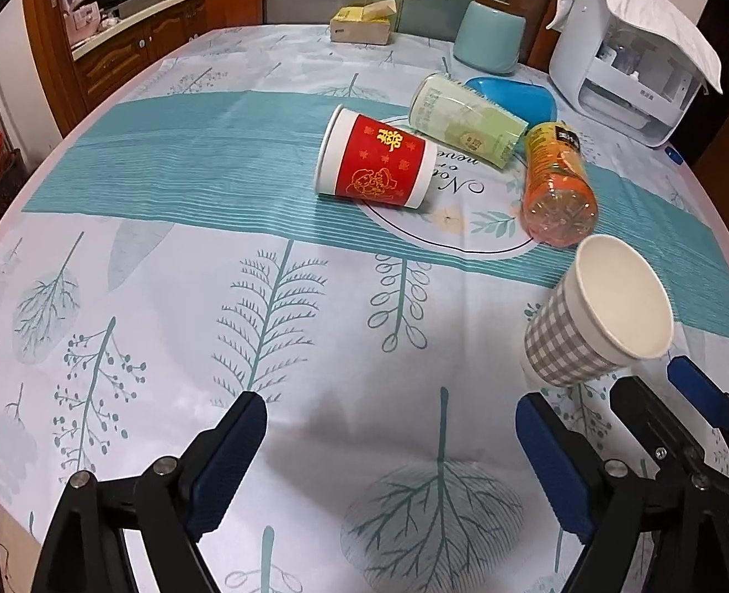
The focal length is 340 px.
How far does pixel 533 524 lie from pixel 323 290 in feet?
0.642

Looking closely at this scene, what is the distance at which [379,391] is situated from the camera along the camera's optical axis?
184 millimetres

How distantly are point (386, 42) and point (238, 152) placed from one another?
0.392m

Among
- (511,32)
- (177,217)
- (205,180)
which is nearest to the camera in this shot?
(177,217)

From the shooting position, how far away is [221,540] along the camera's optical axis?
0.436 ft

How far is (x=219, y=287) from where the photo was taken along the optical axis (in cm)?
21.0

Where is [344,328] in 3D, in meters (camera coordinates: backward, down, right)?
(-0.203, 0.019, -0.012)

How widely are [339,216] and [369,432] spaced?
0.506ft

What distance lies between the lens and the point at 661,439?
0.080m

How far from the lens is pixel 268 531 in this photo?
139mm

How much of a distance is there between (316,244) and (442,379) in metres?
0.123

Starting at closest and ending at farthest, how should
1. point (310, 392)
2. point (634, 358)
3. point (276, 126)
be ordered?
1. point (634, 358)
2. point (310, 392)
3. point (276, 126)

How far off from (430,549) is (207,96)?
500mm

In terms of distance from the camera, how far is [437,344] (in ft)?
0.661

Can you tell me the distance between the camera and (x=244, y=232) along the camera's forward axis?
23.4 cm

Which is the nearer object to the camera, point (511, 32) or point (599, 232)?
point (599, 232)

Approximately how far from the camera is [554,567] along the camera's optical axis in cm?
12.9

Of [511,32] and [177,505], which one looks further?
[511,32]

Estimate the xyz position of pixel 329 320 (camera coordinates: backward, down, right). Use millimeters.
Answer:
(-205, 14, -21)

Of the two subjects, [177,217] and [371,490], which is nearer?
[371,490]

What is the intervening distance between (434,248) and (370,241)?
4.6cm

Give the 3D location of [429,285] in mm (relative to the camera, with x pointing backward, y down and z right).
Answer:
(-223, -7, 43)

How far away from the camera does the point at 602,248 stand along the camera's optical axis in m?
0.148
